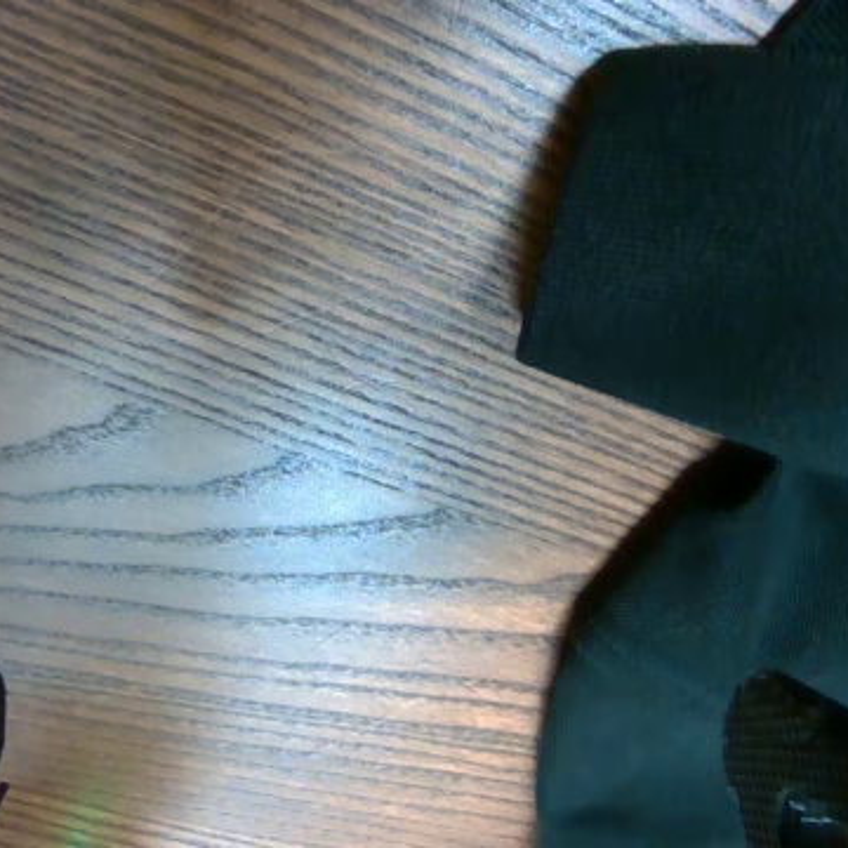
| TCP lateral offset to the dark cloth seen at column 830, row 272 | 6.8 cm right |
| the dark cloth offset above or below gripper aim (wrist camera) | 4.3 cm up |
